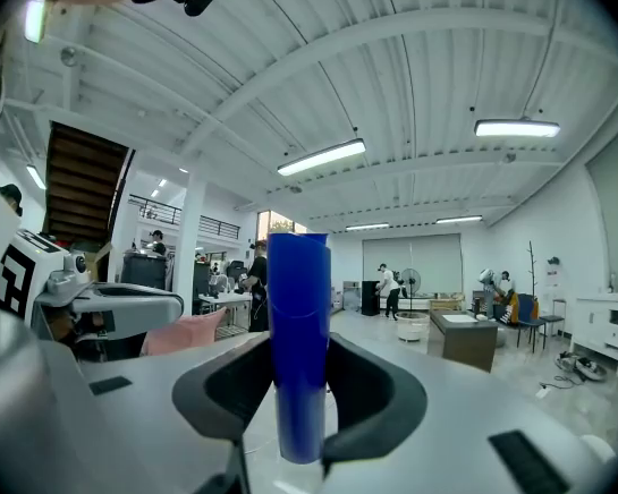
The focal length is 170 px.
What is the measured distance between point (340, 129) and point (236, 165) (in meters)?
1.788

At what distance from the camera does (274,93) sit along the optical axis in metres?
1.387

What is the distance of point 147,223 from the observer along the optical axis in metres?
5.772

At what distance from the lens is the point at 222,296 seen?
2.491m

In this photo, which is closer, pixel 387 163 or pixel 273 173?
pixel 387 163

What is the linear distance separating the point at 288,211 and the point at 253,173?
153.4 centimetres

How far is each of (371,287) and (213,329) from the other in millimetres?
4664

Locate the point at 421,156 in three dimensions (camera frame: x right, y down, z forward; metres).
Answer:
(1.678, -1.352, 2.151)

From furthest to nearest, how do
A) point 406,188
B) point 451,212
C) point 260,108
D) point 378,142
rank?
point 451,212
point 406,188
point 378,142
point 260,108

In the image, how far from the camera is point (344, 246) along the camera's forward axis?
611.3cm

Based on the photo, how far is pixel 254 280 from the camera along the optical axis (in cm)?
199.6

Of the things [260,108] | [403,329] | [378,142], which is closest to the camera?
[260,108]

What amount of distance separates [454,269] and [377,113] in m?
5.117

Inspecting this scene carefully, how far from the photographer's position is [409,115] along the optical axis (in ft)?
4.904

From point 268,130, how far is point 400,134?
1.675 meters

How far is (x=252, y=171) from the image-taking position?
2.796m

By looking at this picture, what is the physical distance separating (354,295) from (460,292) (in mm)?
3457

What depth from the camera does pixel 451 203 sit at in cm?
338.9

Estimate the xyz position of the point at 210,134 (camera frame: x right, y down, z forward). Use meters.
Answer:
(-1.305, -1.523, 1.866)

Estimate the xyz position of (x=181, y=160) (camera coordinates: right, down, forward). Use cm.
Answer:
(-183.0, -127.7, 199.1)

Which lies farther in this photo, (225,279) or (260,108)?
(225,279)

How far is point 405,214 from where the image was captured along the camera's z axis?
13.024 ft

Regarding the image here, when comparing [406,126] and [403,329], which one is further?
[403,329]
